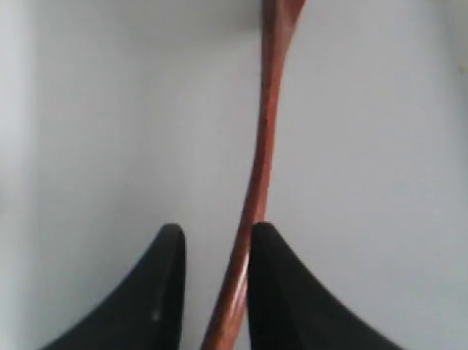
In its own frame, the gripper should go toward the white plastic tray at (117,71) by 3.7 cm left and 3.0 cm up.
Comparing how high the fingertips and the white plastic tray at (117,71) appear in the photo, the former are lower.
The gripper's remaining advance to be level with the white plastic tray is 7.6 cm.
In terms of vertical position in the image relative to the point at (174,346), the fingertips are further up.
